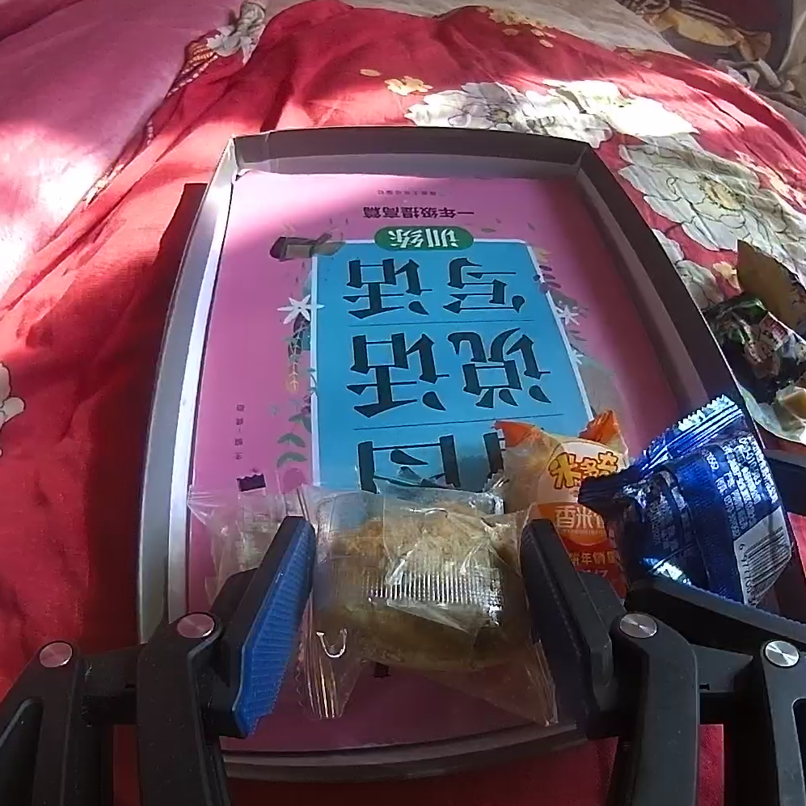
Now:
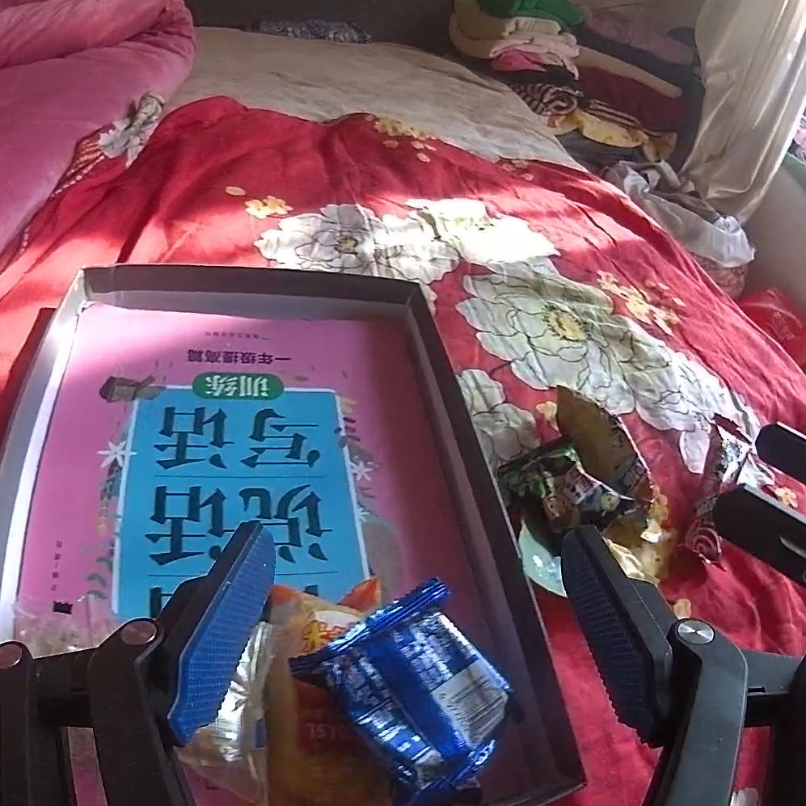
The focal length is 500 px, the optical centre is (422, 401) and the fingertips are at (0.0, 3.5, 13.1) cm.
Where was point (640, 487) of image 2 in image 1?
out of view
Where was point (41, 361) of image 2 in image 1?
[202, 225]
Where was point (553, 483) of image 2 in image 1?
[750, 331]
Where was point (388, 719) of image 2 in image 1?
[682, 569]
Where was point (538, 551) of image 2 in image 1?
[748, 395]
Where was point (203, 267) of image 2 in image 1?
[368, 128]
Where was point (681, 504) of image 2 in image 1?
out of view
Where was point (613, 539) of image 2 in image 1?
out of view
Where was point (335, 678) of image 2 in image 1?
[640, 512]
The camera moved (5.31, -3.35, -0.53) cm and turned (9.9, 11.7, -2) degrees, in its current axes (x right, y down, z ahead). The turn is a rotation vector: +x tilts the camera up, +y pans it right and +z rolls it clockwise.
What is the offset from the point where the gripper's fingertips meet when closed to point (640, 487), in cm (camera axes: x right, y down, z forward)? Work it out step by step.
Same point in image 1: out of view, so can't triangulate
Depth ~ 25.9 cm
Right of the camera ~ 12.3 cm
Down from the camera ~ 4.8 cm
From the fingertips = (right, down, depth) - fingertips = (12.3, 4.8, 25.9) - (0.0, 3.5, 13.1) = (12.3, 1.3, 12.8) cm
Between the fingers? no
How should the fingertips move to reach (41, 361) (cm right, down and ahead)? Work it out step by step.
Same point in image 1: (202, 225)
Lens distortion: too large to triangulate
Depth ~ 20.4 cm
Right of the camera ~ -19.8 cm
Down from the camera ~ -2.1 cm
From the fingertips = (right, down, depth) - fingertips = (-19.8, -2.1, 20.4) - (0.0, 3.5, 13.1) = (-19.8, -5.6, 7.3) cm
Between the fingers? no
